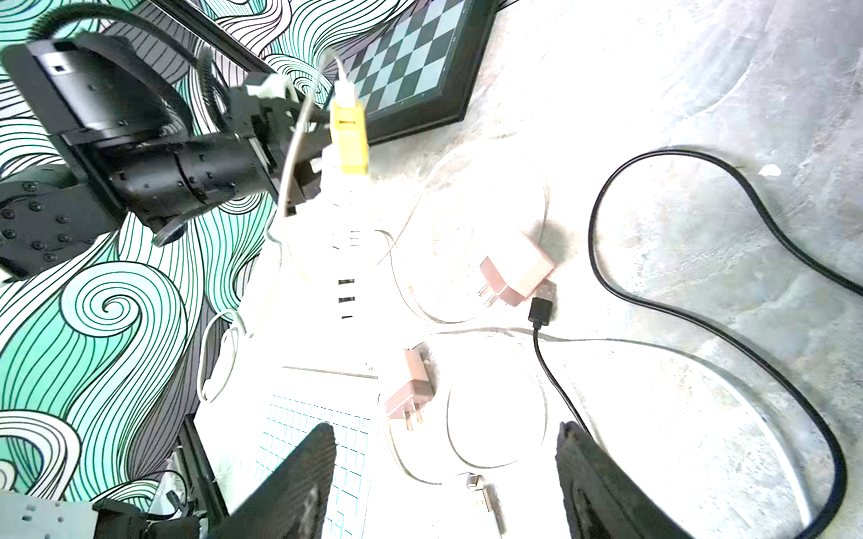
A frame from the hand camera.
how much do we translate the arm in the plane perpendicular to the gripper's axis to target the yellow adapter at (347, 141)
The offset is 7.4 centimetres to the left and 6.4 centimetres up.

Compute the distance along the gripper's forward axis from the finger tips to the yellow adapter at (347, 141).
The yellow adapter at (347, 141): 19.1 centimetres.

